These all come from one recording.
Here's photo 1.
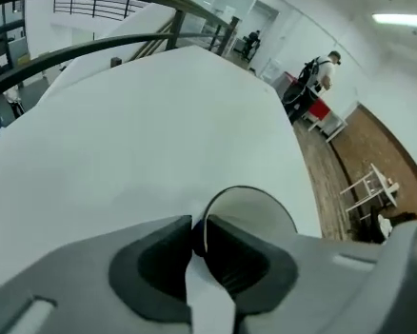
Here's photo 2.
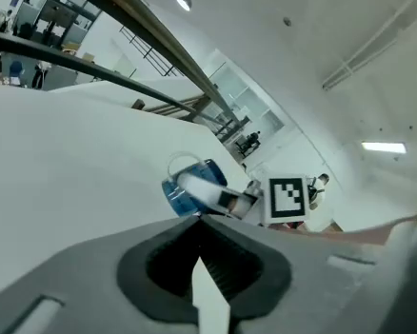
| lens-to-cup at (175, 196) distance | 0.232 m |
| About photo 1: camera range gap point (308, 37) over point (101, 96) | 2.032 m |
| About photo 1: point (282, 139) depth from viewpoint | 0.426 m |
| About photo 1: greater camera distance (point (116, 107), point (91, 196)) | point (116, 107) |
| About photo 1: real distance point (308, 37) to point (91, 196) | 4.540 m |
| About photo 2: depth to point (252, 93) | 4.333 m |
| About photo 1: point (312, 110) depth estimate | 2.743 m |
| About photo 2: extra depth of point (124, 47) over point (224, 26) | 0.769 m |
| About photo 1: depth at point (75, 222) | 0.117 m |
